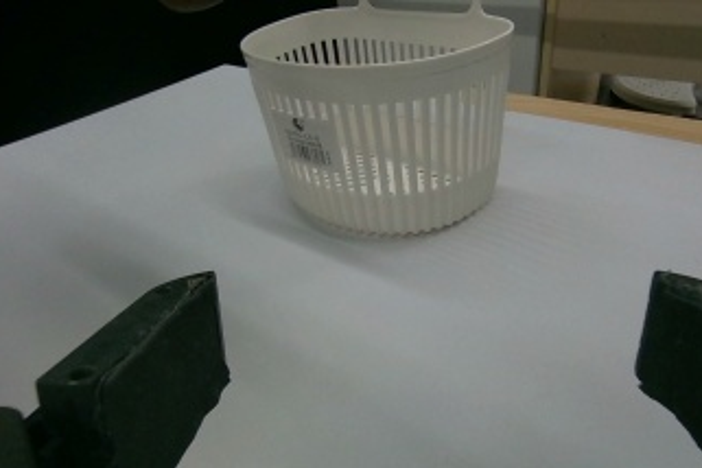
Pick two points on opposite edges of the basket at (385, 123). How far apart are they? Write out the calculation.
Physical size ≈ 13.7 cm
Opposite edges: (263, 118), (504, 118)
Size in pixels = 504 - 263 = 241 px
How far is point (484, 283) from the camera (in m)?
0.245
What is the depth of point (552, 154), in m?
0.349
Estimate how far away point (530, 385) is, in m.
0.193
